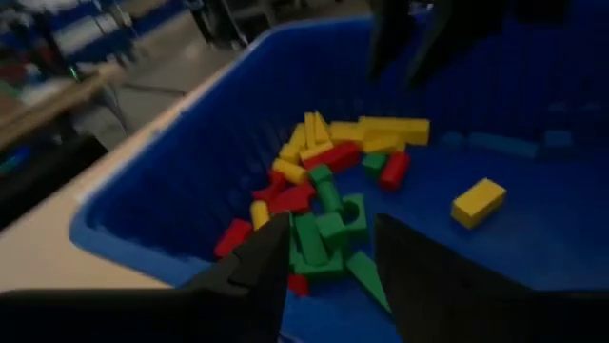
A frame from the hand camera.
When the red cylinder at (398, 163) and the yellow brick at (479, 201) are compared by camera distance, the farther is the red cylinder.
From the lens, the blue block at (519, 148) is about 42.7 centimetres away.
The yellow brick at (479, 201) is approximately 3.9 centimetres in width.
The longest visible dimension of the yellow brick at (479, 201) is 6.8 centimetres.
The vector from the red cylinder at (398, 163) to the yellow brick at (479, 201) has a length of 12.4 centimetres.
